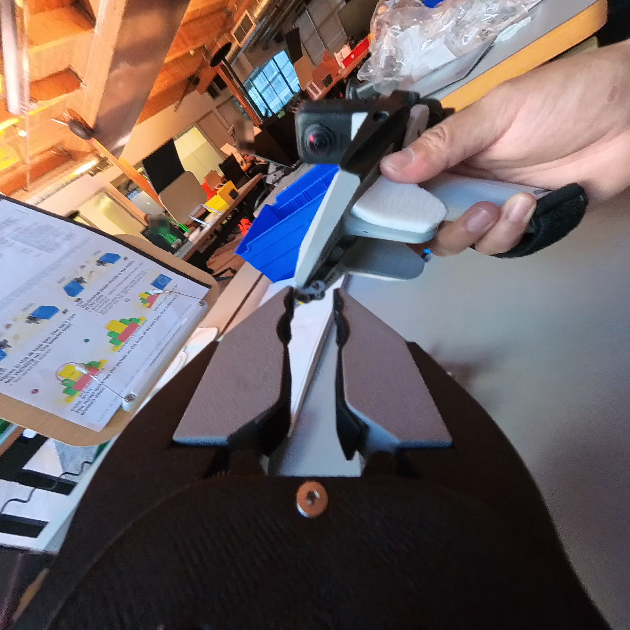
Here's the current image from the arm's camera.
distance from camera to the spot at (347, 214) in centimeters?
13.5 cm
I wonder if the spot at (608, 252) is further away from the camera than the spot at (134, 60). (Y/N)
N
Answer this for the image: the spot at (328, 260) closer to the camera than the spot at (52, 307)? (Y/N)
Y
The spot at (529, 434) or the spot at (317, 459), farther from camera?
The spot at (317, 459)
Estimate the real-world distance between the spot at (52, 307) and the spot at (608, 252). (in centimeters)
66.8 cm
